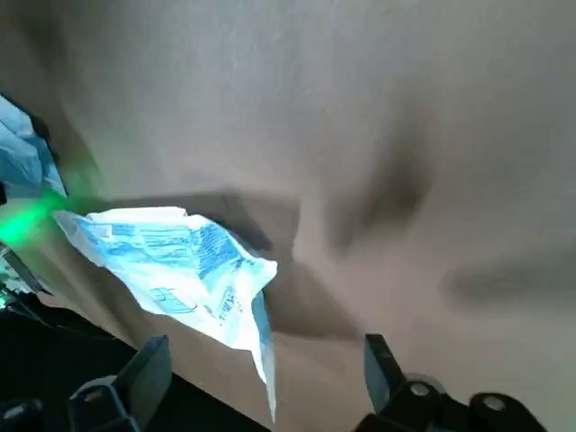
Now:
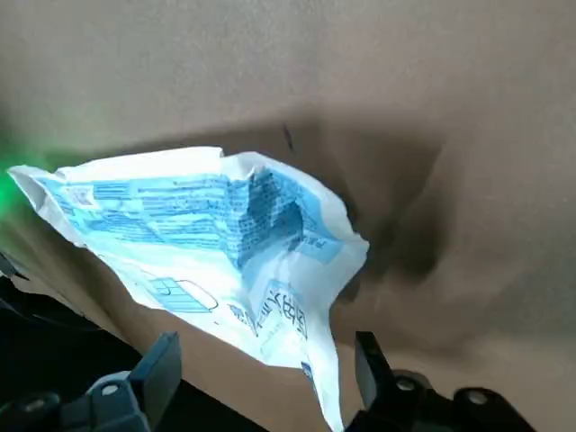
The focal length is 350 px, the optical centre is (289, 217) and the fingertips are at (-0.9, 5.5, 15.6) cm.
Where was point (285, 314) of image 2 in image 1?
[238, 310]
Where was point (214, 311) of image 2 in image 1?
[195, 311]
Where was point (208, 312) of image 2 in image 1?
[191, 312]
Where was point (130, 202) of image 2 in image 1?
[135, 237]
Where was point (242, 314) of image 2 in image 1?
[212, 311]
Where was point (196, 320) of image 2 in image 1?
[185, 319]
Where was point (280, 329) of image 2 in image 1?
[236, 321]
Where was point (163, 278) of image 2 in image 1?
[159, 288]
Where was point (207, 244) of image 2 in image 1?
[184, 264]
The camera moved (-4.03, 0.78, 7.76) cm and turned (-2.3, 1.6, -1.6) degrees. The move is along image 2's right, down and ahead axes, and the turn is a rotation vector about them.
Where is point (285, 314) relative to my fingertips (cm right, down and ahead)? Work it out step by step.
Same point in image 1: (238, 310)
Lens distortion: small
Without the rotation = (238, 310) rotated by (2.3, -1.6, 1.6) degrees = (226, 294)
Shift in x = 226 - 285 = -59 px
Pixels from centre = 226 - 289 = -63 px
Depth = (focal length × move right - pixels from centre × move ahead) / shift = (350 × (-4.03) - (-63) × 7.76) / (-59) = (-1410.5 - (-488.88)) / (-59) = -921.62 / (-59) = 15.6 cm
Right of the camera = (x - centre x) × depth / focal length = (285 - 289) × 15.6 / 350 = -0.2 cm
Down from the camera = (y - centre y) × depth / focal length = (314 - 217) × 15.6 / 350 = 4.3 cm
Offset = (right, down, depth) - fingertips = (-0.2, 4.3, 15.6) - (-0.9, 5.5, 15.6) = (0.7, -1.2, 0.0) cm
Between the fingers? maybe
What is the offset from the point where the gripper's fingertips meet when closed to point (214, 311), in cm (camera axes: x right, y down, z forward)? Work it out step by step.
Same point in image 1: (195, 311)
Lens distortion: small
Without the rotation = (195, 311) rotated by (2.3, -1.6, 1.6) degrees = (183, 294)
Shift in x = 183 - 214 = -31 px
Pixels from centre = 183 - 289 = -106 px
Depth = (focal length × move right - pixels from centre × move ahead) / shift = (350 × (-4.03) - (-106) × 7.76) / (-31) = (-1410.5 - (-822.56)) / (-31) = -587.94 / (-31) = 19.0 cm
Right of the camera = (x - centre x) × depth / focal length = (214 - 289) × 19.0 / 350 = -4.1 cm
Down from the camera = (y - centre y) × depth / focal length = (311 - 217) × 19.0 / 350 = 5.1 cm
Offset = (right, down, depth) - fingertips = (-4.1, 5.1, 19.0) - (-0.9, 5.5, 15.6) = (-3.2, -0.4, 3.4) cm
Between the fingers? no
